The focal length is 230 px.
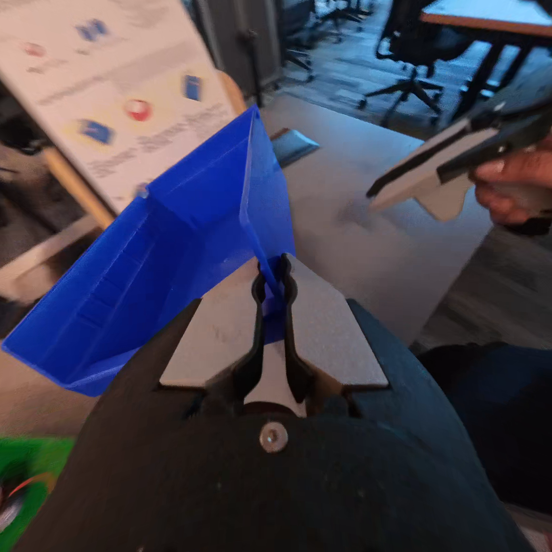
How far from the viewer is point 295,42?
9.873 ft

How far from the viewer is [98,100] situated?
1.176 feet

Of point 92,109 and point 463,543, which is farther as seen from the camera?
point 92,109

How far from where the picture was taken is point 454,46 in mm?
1427

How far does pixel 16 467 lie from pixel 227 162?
21.06 inches

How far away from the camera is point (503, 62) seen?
2209mm

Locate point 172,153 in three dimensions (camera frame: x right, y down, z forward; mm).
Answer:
(-188, -224, 423)

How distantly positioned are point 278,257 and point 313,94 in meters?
2.862

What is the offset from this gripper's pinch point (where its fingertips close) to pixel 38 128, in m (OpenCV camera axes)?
(-0.347, -0.200, 0.186)

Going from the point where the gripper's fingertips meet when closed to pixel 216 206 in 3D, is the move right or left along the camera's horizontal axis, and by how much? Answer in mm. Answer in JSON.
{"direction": "left", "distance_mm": 88}

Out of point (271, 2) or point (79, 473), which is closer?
point (79, 473)

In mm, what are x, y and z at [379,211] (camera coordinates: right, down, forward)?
(228, -143, 512)

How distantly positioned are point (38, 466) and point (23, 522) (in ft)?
0.192

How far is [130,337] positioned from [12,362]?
40.3cm

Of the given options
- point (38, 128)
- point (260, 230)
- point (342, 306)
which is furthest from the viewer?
point (38, 128)

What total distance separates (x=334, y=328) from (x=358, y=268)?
39.3 cm

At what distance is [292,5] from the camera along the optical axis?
6.716 ft

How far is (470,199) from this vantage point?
502mm

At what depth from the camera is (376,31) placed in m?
2.941

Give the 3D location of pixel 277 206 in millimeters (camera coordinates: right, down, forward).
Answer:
(1, -54, 179)

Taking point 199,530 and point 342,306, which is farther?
point 342,306

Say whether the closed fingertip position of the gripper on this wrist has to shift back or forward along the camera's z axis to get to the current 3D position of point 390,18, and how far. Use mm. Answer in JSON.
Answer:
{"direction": "forward", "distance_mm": 1382}

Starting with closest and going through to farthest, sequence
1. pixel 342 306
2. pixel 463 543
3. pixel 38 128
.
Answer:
pixel 463 543, pixel 342 306, pixel 38 128

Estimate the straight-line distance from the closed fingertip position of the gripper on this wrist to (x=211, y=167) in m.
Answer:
0.223

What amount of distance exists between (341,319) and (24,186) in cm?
307.3

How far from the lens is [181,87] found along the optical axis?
40.5cm

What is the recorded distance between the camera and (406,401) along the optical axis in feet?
0.198
